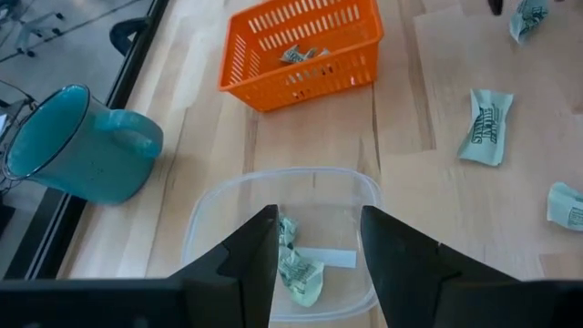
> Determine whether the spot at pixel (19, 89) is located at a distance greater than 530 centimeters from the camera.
Nope.
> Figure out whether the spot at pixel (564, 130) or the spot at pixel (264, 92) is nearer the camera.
The spot at pixel (564, 130).
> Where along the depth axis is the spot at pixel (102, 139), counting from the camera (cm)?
28.7 centimeters.
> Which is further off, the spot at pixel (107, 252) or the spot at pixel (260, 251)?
The spot at pixel (107, 252).
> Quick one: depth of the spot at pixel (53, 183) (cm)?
28.1 centimeters.
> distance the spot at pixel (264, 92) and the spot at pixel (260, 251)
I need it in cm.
22.3 centimeters.
